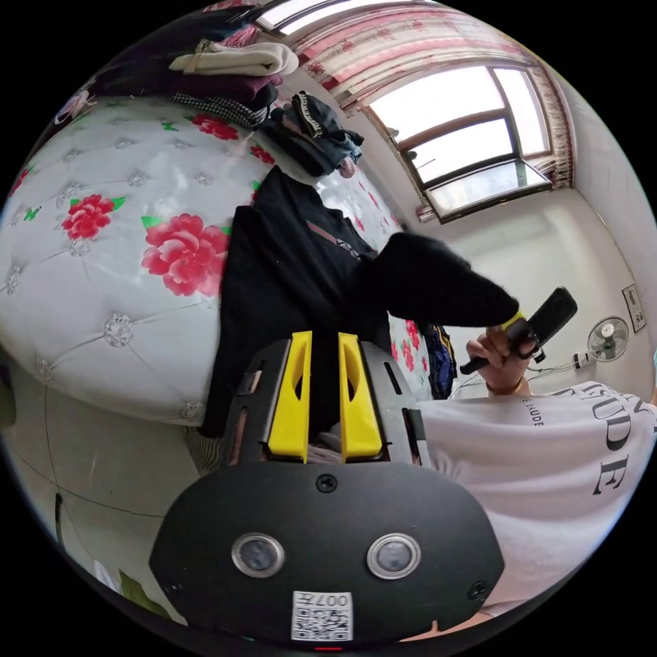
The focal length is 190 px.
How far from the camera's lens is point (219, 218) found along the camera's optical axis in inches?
7.99

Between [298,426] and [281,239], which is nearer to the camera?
[298,426]

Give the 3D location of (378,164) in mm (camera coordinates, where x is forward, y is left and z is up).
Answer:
(1210, -395, 1425)

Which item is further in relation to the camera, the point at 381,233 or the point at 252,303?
the point at 381,233

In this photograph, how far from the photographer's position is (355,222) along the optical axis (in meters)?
0.606

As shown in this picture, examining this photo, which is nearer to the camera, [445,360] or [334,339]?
[334,339]

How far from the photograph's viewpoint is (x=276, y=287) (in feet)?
0.810

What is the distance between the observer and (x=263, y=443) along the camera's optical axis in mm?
61

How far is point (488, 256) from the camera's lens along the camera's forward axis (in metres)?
1.306

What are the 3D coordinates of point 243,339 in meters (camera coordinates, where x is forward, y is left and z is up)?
(0.191, 0.093, -0.005)

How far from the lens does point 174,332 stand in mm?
140

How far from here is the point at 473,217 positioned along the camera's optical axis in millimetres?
1388

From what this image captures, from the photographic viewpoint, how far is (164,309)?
0.444ft

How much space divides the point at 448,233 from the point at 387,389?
2175 mm

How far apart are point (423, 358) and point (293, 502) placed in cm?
88.9

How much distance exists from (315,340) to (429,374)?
757mm

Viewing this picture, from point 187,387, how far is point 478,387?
1.613 m

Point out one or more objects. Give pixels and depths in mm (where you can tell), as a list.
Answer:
- flowered bed cover (123, 274)
- black long sleeve (287, 274): 259 mm
- window (465, 137)
- wall fan (608, 339)
